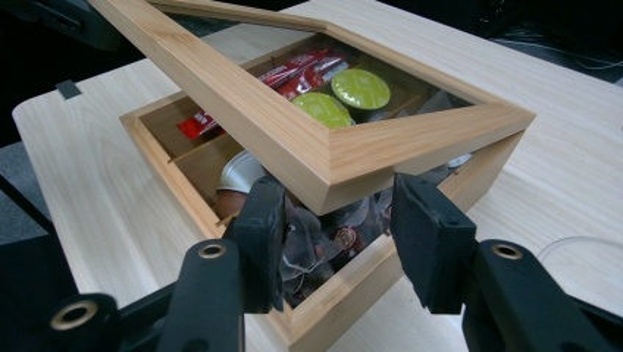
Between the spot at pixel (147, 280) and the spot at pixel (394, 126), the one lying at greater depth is the spot at pixel (147, 280).
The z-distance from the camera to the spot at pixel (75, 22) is 19cm.
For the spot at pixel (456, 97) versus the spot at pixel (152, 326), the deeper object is the spot at pixel (456, 97).
